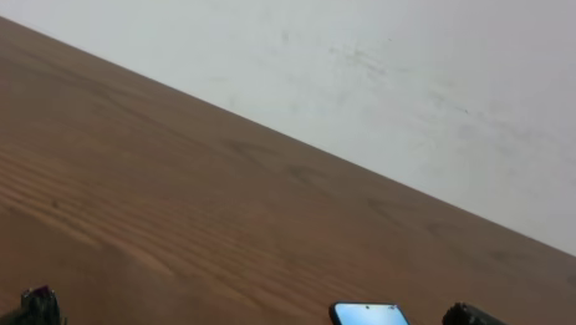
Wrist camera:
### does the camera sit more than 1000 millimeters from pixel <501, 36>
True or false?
False.

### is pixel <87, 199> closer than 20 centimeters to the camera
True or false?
False.

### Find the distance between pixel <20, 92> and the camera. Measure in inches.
16.8

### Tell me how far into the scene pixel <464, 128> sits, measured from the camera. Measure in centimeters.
60.8

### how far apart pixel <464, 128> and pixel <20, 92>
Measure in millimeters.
580

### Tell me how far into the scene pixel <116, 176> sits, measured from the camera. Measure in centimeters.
37.9

